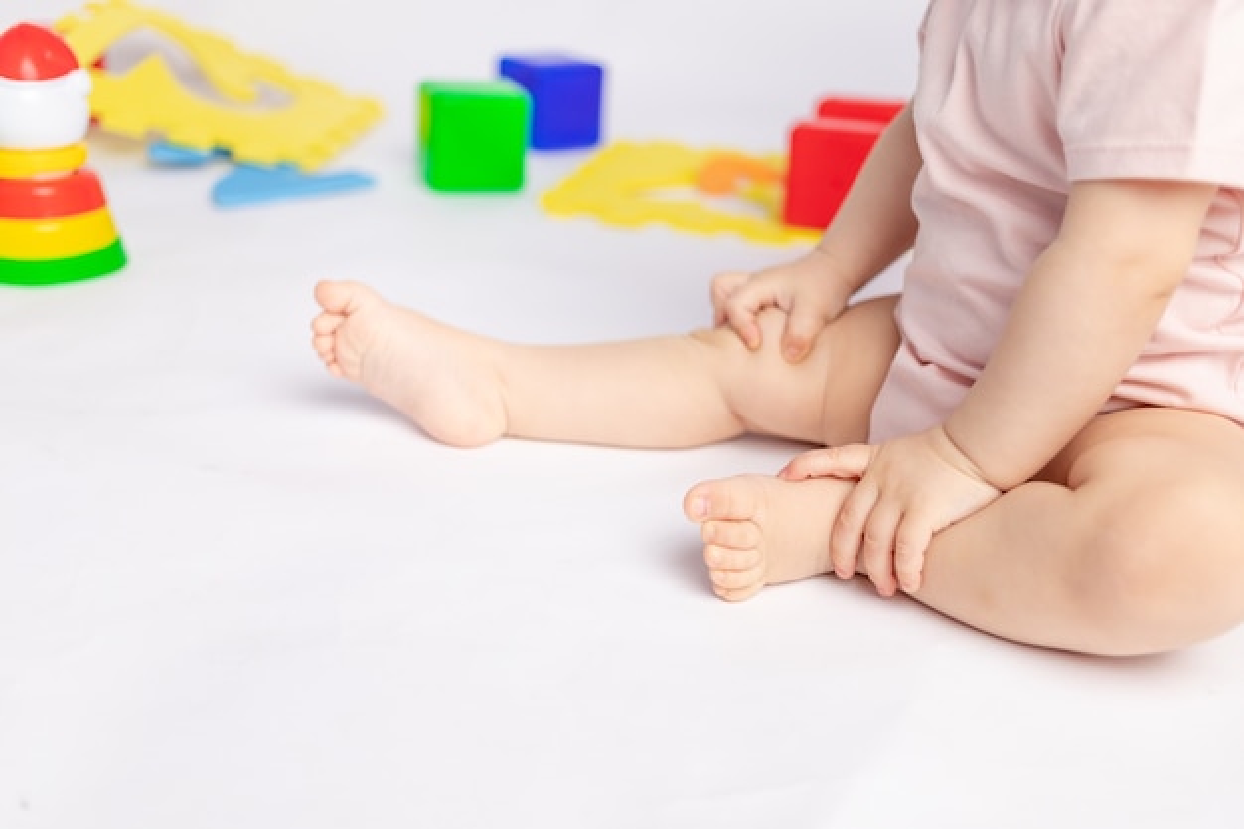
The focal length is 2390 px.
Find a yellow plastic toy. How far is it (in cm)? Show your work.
Pixel: (678, 191)
Edge pixels: (545, 193), (817, 233)
Apparent size = sqrt((817 - 545)^2 + (233 - 193)^2) = 275 px
Real size: about 17.2 cm
Depth = focal length * real size / apparent size = 2390 * 17.2 / 275 = 149.5 cm
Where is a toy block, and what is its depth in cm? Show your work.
Pixel: (831, 156)
Edge pixels: (787, 223), (867, 100)
Apparent size = sqrt((867 - 787)^2 + (223 - 100)^2) = 147 px
Real size: about 8.6 cm
Depth = focal length * real size / apparent size = 2390 * 8.6 / 147 = 139.8 cm
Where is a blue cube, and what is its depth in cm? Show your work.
Pixel: (559, 98)
Edge pixels: (529, 56), (593, 146)
Apparent size = sqrt((593 - 529)^2 + (146 - 56)^2) = 110 px
Real size: about 7.2 cm
Depth = focal length * real size / apparent size = 2390 * 7.2 / 110 = 156.4 cm
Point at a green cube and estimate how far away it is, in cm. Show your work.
Pixel: (473, 134)
Edge pixels: (448, 82), (501, 189)
Apparent size = sqrt((501 - 448)^2 + (189 - 82)^2) = 119 px
Real size: about 7.3 cm
Depth = focal length * real size / apparent size = 2390 * 7.3 / 119 = 146.6 cm
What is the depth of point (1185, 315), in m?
0.98
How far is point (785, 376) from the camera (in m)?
1.08
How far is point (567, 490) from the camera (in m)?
1.05
